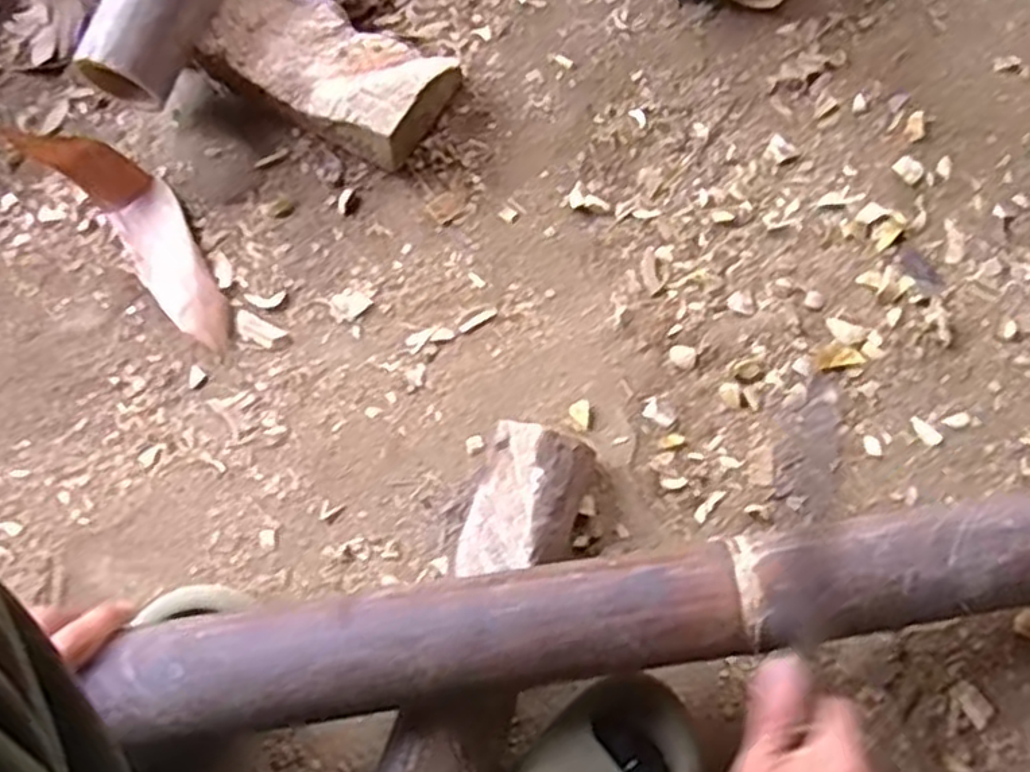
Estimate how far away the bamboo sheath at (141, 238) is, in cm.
64.9
